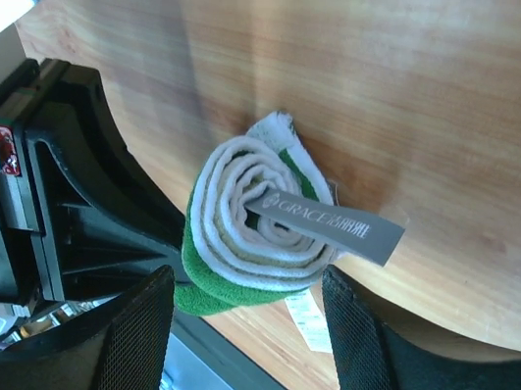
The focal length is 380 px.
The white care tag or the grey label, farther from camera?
white care tag
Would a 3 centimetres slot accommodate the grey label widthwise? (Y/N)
Y.
